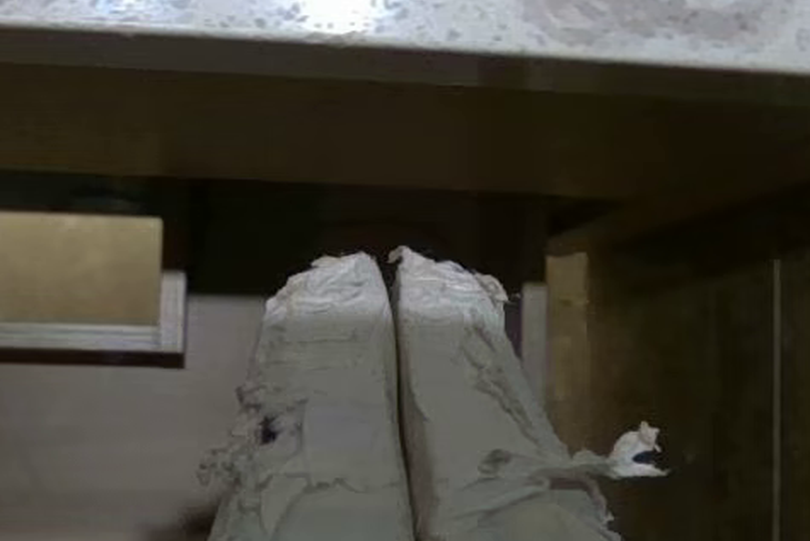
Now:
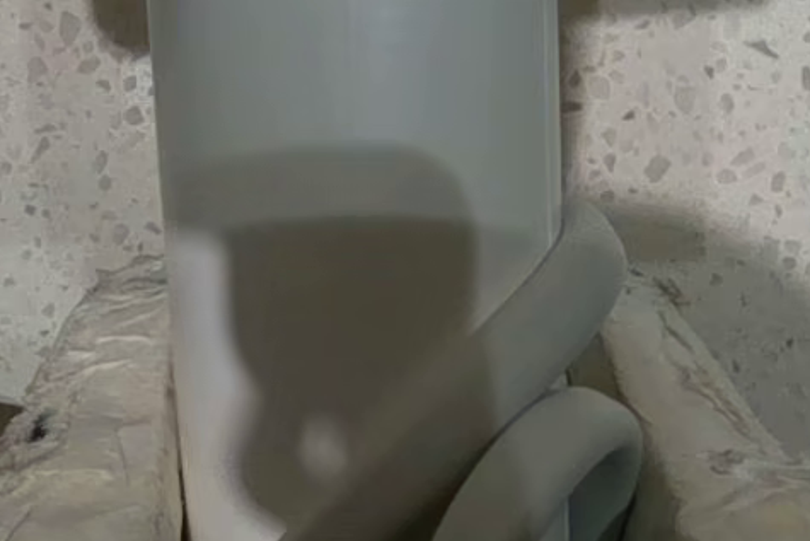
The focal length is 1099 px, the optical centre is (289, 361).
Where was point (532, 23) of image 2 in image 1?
out of view
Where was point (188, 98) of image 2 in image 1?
out of view
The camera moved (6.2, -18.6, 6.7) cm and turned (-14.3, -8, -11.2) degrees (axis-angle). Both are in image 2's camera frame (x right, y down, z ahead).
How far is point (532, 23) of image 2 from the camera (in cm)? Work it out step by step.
Match in image 1: out of view, so can't triangulate
Depth ≈ 9.9 cm
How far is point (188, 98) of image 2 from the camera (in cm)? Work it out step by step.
Match in image 1: out of view, so can't triangulate
Depth ≈ 10.1 cm
